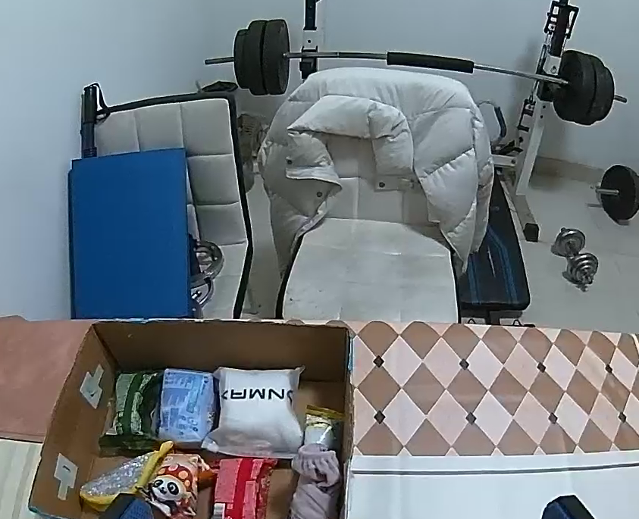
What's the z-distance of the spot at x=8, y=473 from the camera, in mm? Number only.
499
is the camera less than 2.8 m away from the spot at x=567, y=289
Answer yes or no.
yes
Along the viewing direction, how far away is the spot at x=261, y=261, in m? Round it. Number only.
1.55
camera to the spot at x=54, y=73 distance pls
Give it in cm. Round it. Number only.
92
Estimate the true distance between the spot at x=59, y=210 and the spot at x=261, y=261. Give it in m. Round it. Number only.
0.71
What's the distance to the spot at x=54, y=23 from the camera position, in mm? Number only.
879
